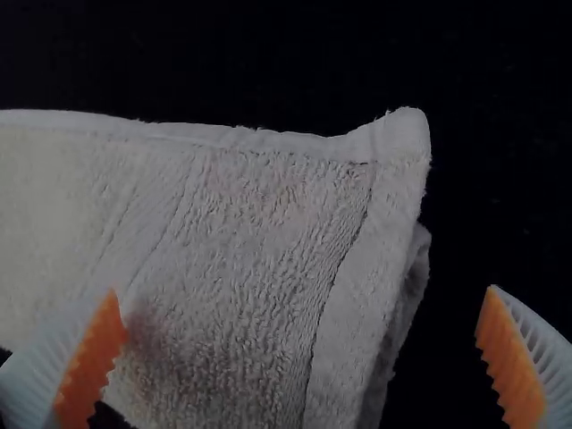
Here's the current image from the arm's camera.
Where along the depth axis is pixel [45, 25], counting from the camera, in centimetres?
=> 22.9 cm
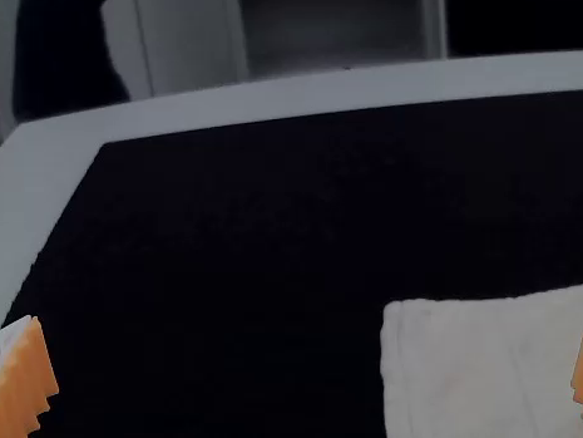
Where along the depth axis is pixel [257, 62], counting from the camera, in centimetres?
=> 392.8 cm
